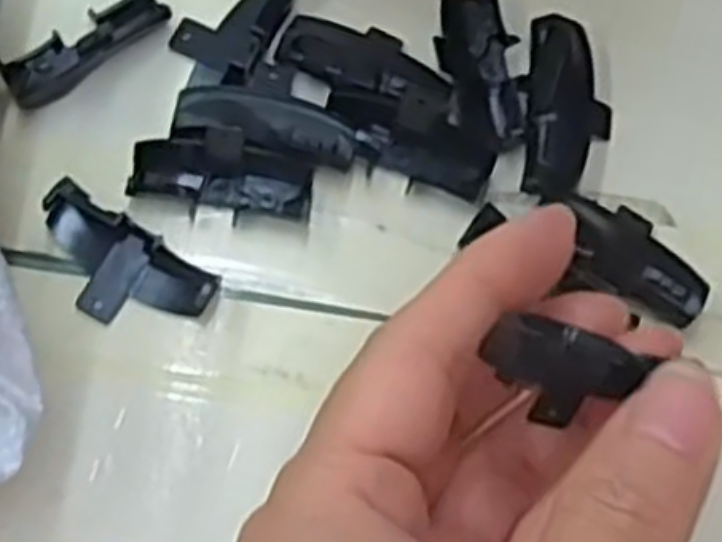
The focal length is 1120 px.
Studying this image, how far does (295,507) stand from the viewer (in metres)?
0.175

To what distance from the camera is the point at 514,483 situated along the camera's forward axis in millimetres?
217

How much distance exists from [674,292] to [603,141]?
0.042 metres

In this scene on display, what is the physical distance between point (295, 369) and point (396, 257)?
0.034 metres

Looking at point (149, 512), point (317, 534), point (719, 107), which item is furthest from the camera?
point (719, 107)

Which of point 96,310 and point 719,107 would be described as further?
point 719,107

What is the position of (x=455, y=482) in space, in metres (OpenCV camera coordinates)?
(0.017, 0.039, 0.215)

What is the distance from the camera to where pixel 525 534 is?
206 mm

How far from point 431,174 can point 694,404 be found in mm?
92

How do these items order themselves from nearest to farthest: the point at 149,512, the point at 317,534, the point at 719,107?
the point at 317,534 → the point at 149,512 → the point at 719,107

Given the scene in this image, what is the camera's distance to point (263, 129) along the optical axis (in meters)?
0.247

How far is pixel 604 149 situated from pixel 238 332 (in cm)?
9.7

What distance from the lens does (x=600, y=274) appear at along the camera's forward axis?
25.2 cm

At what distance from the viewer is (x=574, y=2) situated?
10.94 inches

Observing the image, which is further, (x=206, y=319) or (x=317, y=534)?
(x=206, y=319)

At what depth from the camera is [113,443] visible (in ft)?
0.782

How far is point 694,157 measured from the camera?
10.71 inches

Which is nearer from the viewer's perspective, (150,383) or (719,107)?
(150,383)

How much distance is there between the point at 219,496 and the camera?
9.30 inches

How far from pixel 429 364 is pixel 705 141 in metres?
0.117

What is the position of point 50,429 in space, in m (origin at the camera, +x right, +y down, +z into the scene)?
(-0.067, 0.034, 0.238)

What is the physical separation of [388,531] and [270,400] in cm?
7.5

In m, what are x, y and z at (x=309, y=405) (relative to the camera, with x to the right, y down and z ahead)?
(-0.011, 0.029, 0.244)
